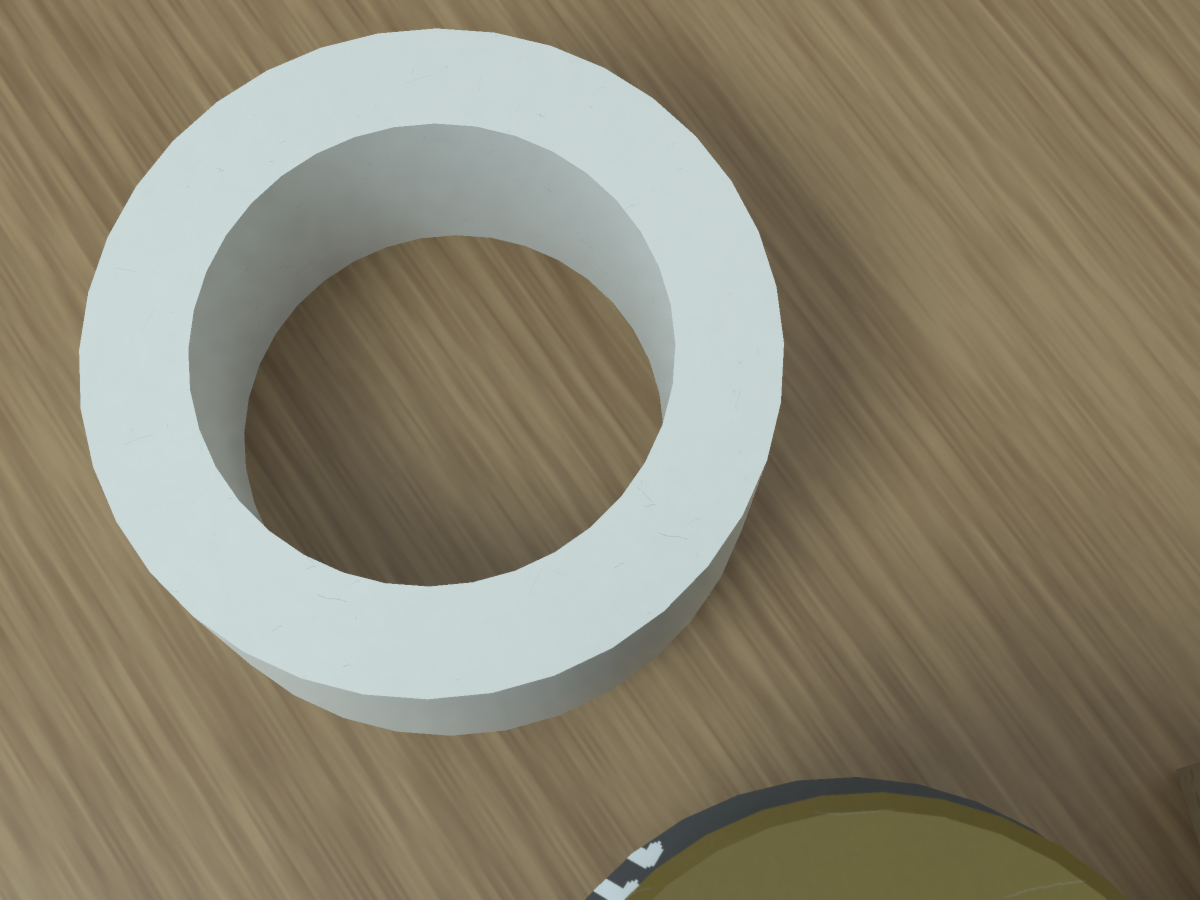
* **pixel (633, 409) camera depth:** 33.4 cm
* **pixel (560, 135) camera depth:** 29.6 cm
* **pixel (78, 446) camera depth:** 33.2 cm
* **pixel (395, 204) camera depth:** 32.5 cm
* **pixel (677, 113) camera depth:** 35.0 cm
